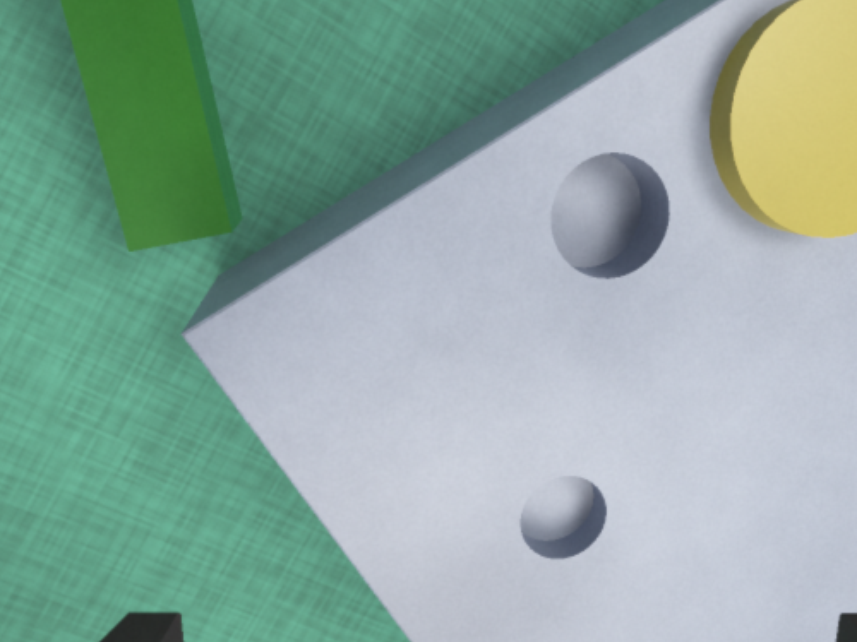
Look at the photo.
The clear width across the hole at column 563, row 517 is 0.7 in.
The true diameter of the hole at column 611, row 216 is 0.9 in.
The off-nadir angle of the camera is 19 deg.
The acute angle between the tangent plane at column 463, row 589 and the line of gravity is 90 deg.
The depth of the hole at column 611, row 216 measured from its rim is 0.4 in.
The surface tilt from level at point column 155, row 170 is 0 deg.
